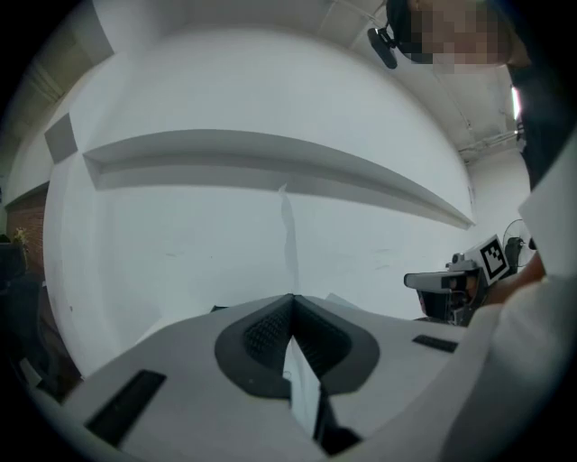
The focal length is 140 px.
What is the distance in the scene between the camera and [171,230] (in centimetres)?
44.3

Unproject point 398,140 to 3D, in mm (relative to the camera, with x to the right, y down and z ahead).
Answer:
(671, -566, 625)

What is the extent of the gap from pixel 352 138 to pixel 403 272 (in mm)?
923

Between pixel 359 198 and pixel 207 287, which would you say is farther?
pixel 359 198

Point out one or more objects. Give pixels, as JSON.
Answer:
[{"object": "paper", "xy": [302, 383]}]

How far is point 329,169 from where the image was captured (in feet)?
2.100

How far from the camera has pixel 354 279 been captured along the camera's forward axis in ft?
2.151

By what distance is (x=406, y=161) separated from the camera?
0.624 meters

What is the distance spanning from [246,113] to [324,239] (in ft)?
1.981

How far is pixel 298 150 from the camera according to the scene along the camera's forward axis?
499mm

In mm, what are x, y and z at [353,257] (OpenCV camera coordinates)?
(326, 139, 659)

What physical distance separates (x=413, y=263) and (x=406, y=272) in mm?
122

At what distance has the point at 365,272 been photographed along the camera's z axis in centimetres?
67.8

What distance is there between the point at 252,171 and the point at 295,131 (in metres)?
0.238

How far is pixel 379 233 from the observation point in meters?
0.719

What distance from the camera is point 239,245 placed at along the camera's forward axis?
1.694 ft

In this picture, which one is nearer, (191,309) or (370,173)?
(191,309)
